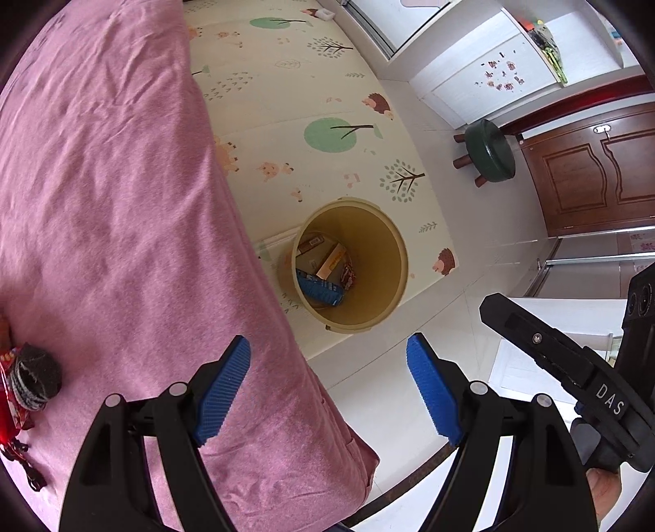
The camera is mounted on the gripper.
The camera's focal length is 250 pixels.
(1) If you measured straight from pixel (261, 476) to pixel (446, 216) with a ruler, what would you get?
a) 1829 millimetres
b) 1142 millimetres
Solution: b) 1142 millimetres
(2) Find the distance between pixel (467, 337) and the camera.
a) 1084 millimetres
b) 651 millimetres
c) 391 millimetres
Solution: a) 1084 millimetres
(3) need distance pixel (513, 350) to pixel (362, 158)
a) 324 millimetres
b) 1307 millimetres
c) 651 millimetres
Solution: b) 1307 millimetres
(4) Which is at less depth: pixel (362, 158) or pixel (261, 476)?
a) pixel (261, 476)
b) pixel (362, 158)
Solution: a) pixel (261, 476)
